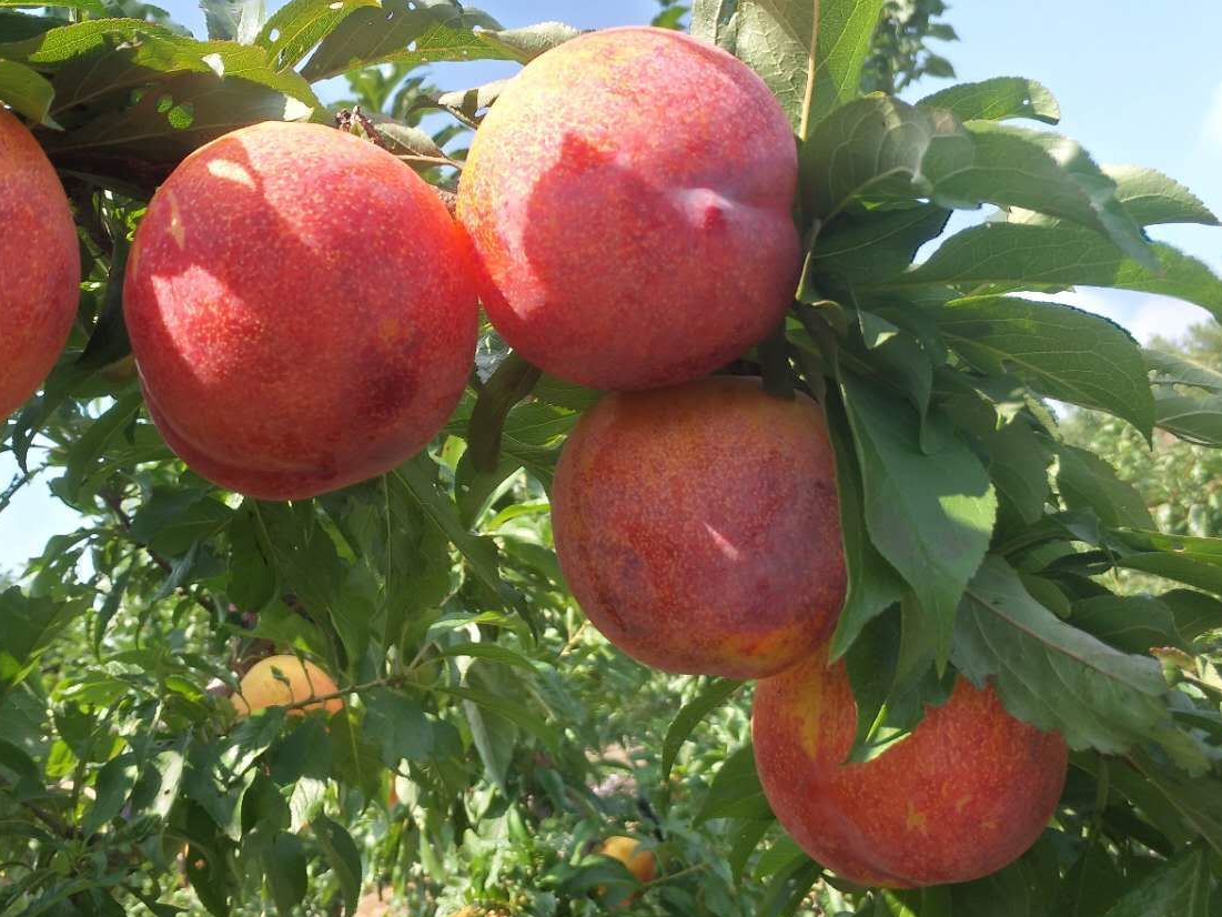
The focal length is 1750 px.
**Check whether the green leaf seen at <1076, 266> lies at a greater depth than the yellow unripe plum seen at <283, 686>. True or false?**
false

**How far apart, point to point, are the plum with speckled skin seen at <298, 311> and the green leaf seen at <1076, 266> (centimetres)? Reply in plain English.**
Measured in 3D, the distance from the plum with speckled skin seen at <298, 311> to the green leaf seen at <1076, 266> is 13.8 centimeters.

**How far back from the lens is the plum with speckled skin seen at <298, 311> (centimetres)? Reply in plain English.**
Seen from the camera, the plum with speckled skin seen at <298, 311> lies at a depth of 30.0 centimeters.

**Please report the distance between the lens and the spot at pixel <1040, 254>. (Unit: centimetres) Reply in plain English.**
Looking through the camera, the spot at pixel <1040, 254> is about 31.2 centimeters away.

